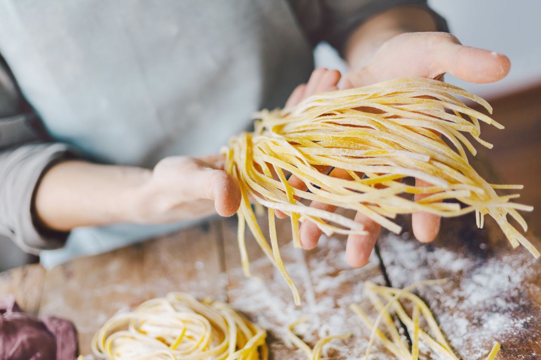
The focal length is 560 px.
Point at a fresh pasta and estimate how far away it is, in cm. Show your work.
Position in the image: (368, 160)
Edges: (227, 171), (491, 144)
Span in pixels = √((491 − 227)² + (171 − 144)²) = 265 px
Actual span ≈ 16.3 cm
Depth = focal length × actual span ÷ span in pixels = 560 × 16.3 ÷ 265 = 34.4 cm
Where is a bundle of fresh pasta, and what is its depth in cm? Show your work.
Position in the image: (179, 331)
Edges: (96, 333), (266, 333)
Span in pixels = 266 − 96 = 170 px
Actual span ≈ 11.9 cm
Depth = focal length × actual span ÷ span in pixels = 560 × 11.9 ÷ 170 = 39.2 cm
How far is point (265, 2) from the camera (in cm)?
45.0
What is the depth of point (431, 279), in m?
0.398
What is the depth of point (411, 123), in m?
0.346
